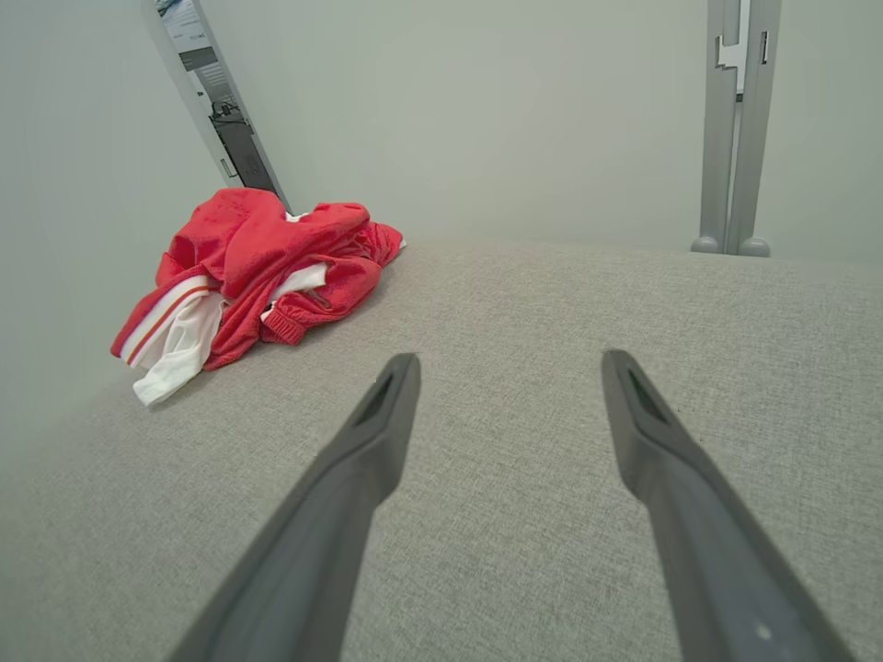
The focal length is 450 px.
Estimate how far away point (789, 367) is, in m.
0.248
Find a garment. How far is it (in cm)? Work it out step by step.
Pixel: (267, 268)
Edge pixels: (111, 348), (363, 208)
Size in pixels = sqrt((363 - 111)^2 + (348 - 208)^2) = 288 px
Actual size: about 23.5 cm
Distance = focal length * actual size / size in pixels = 450 * 23.5 / 288 = 36.7 cm
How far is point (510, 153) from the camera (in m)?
0.766
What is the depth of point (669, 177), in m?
0.660
